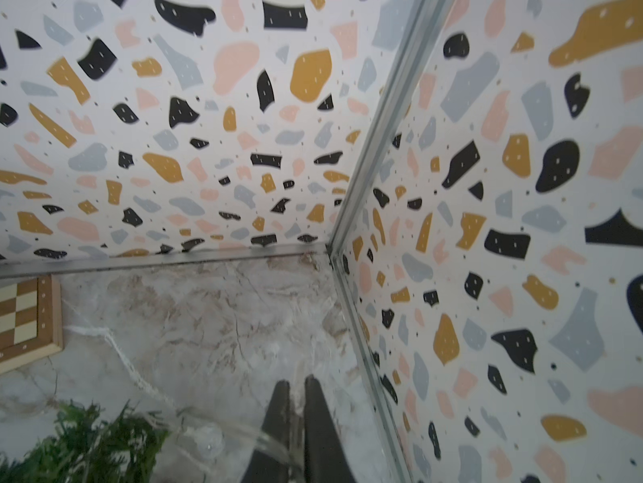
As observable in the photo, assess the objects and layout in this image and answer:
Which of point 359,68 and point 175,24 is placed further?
point 359,68

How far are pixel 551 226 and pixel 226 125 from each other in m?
0.396

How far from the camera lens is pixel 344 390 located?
0.451 m

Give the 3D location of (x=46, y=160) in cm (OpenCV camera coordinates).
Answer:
(-39.0, -10.7, 34.7)

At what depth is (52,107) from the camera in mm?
306

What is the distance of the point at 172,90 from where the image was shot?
0.333 metres

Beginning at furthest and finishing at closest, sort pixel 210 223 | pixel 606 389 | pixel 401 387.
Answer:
1. pixel 210 223
2. pixel 401 387
3. pixel 606 389

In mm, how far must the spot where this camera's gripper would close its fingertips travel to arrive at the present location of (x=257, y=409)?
372

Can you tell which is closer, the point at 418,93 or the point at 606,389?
the point at 606,389

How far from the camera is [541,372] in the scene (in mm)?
273

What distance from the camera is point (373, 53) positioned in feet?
1.230

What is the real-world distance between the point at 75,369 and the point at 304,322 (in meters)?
0.361

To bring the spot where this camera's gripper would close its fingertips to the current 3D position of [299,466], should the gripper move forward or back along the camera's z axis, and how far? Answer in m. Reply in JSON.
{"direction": "back", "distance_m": 0.024}

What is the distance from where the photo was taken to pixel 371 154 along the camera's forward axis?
18.51 inches

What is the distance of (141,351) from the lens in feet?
1.337

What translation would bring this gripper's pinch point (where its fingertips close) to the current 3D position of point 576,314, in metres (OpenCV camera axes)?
(0.220, 0.007, 0.153)

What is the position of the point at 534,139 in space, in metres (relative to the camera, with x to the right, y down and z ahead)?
(0.196, -0.089, 0.269)

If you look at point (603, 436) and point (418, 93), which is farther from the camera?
point (418, 93)

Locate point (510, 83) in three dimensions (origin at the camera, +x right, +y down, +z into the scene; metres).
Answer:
(0.185, -0.146, 0.285)

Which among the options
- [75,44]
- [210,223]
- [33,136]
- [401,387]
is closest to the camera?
[75,44]

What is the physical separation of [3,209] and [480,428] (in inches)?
28.69

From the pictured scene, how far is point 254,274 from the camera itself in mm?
538

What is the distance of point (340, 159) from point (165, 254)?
0.399 metres

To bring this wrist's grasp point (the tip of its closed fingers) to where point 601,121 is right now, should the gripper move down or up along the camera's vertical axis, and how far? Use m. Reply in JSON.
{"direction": "up", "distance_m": 0.135}

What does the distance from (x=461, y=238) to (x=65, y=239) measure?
0.643 metres

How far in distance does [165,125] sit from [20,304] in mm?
344

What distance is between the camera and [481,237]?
32.4 cm
